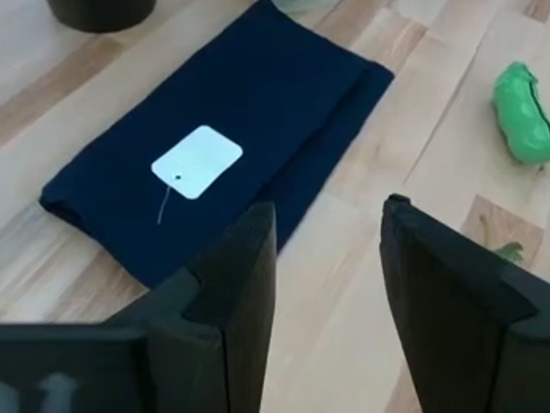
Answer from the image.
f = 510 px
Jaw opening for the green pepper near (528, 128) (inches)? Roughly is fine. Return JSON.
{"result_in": 1}
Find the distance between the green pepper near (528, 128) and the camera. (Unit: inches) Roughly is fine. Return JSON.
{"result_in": 13}
